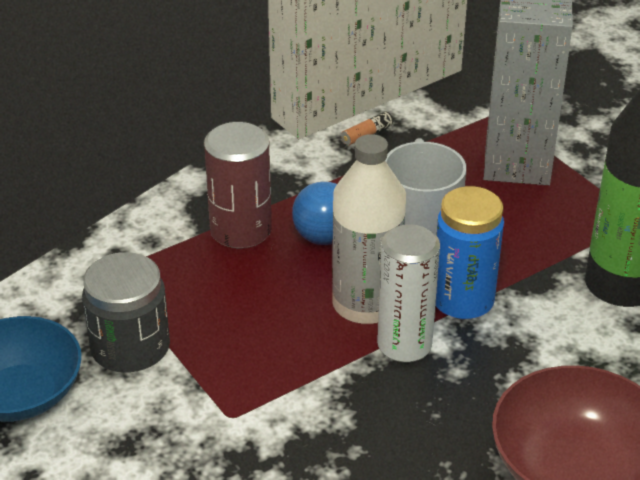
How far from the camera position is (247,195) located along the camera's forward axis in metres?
1.349

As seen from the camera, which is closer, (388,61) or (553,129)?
(553,129)

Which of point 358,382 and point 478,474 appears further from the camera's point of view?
point 358,382

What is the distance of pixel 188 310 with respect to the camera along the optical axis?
132.4 centimetres

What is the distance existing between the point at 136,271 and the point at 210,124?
70.66 inches

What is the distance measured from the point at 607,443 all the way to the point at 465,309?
0.649 feet

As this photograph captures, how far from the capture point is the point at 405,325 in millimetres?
1232

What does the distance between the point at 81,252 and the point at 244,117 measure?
165.3 cm

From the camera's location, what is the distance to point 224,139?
4.395ft

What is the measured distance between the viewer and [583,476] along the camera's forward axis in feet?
3.795

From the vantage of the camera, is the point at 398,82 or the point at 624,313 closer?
the point at 624,313

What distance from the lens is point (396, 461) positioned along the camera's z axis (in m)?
1.175

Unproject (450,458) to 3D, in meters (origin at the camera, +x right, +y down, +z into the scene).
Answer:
(0.116, 0.195, 1.177)

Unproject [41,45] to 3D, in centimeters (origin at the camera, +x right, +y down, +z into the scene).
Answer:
(-68.5, -47.9, 325.3)

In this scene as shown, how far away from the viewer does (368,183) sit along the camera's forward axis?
1217 millimetres

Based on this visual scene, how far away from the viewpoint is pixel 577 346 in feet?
4.220

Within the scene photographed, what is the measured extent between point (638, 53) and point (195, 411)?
810 mm
